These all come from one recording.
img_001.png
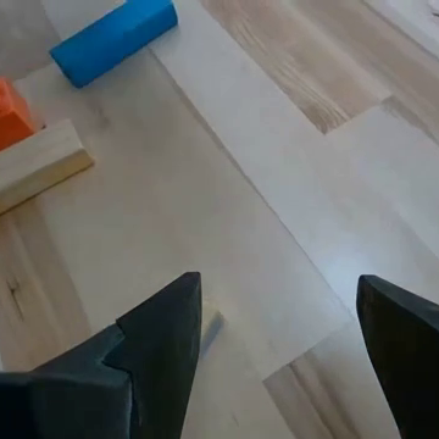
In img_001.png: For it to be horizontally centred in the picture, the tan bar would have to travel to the right.
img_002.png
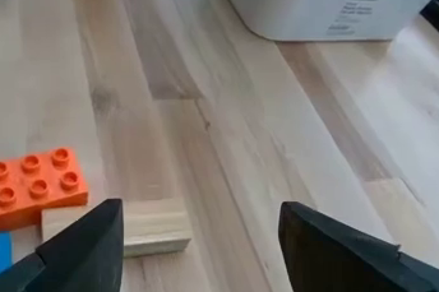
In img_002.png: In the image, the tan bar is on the left.
